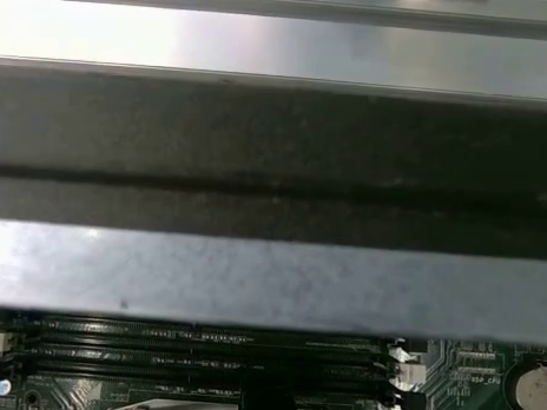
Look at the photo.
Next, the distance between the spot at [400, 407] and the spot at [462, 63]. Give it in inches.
6.4 in

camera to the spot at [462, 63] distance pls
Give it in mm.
237 mm

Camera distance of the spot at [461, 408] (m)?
0.184 m

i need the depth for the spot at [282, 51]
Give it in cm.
22.7 cm

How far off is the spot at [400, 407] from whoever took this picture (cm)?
16.9 cm

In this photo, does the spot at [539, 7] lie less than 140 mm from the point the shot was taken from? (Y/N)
N

